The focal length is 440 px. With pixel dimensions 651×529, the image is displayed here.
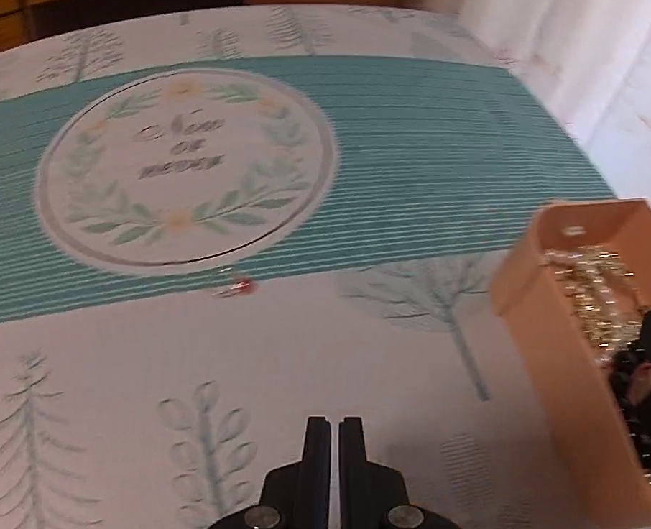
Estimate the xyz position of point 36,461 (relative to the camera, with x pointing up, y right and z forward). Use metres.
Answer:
(-0.084, -0.132, 0.153)

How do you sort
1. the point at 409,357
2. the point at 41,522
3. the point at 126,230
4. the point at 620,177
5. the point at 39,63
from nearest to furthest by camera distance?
the point at 41,522
the point at 409,357
the point at 126,230
the point at 39,63
the point at 620,177

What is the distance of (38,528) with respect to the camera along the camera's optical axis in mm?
135

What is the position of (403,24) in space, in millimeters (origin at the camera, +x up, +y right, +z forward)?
(279, 87, 449)

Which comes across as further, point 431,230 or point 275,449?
point 431,230

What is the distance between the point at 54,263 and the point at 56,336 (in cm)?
4.7

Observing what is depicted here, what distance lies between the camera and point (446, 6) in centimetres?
70.7

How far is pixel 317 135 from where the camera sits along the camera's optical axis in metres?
0.298

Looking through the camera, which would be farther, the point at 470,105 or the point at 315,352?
the point at 470,105

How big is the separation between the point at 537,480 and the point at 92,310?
0.777ft

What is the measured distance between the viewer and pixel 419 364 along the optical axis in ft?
0.677

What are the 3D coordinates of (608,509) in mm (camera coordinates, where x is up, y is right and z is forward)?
(-112, 134, 152)

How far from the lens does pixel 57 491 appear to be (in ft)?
0.483

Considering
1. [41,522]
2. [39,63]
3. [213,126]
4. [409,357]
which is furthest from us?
[39,63]

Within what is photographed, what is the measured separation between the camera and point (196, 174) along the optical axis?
0.861 ft

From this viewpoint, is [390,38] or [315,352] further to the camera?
[390,38]

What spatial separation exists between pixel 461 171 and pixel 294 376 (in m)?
0.191

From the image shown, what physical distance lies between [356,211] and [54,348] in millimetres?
183

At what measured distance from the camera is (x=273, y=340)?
0.205m

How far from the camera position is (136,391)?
0.593ft

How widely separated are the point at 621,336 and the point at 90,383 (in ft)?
0.937

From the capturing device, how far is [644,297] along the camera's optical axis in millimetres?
250

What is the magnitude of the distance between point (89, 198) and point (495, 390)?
0.257m
